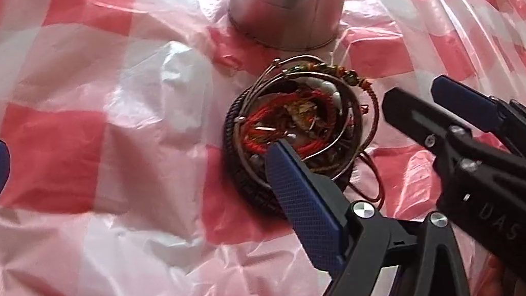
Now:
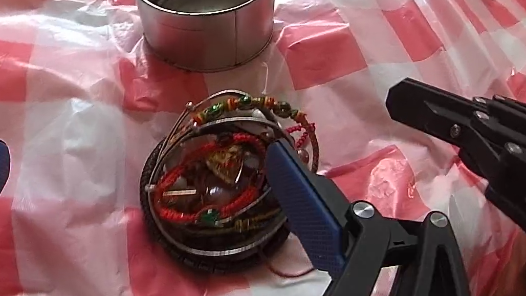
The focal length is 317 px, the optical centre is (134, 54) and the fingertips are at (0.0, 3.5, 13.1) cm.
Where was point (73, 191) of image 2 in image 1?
[167, 116]
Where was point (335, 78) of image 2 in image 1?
[387, 76]
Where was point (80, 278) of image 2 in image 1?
[161, 197]
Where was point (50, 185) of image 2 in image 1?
[146, 107]
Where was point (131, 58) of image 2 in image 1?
[217, 27]
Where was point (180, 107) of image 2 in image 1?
[262, 68]
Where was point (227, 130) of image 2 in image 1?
[306, 86]
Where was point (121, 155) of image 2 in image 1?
[208, 98]
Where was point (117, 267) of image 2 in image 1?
[194, 195]
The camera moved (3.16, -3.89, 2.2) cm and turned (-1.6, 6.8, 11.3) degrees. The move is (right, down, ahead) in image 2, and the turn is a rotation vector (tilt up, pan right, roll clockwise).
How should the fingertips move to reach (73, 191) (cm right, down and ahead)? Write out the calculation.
Same point in image 1: (167, 116)
Lens distortion: too large to triangulate
Depth by eye ≈ 13.4 cm
Right of the camera ≈ -2.8 cm
Down from the camera ≈ 6.3 cm
Offset = (right, down, depth) − fingertips = (-2.8, 6.3, 13.4) − (0.0, 3.5, 13.1) = (-2.8, 2.8, 0.3) cm
Would the fingertips close on that exact spot? no
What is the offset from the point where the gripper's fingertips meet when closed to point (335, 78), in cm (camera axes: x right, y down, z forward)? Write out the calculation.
Same point in image 1: (387, 76)
Lens distortion: too large to triangulate
Depth by eye ≈ 17.7 cm
Right of the camera ≈ 13.2 cm
Down from the camera ≈ 1.6 cm
Offset = (right, down, depth) − fingertips = (13.2, 1.6, 17.7) − (0.0, 3.5, 13.1) = (13.2, -1.9, 4.6) cm
Would the fingertips close on that exact spot? no
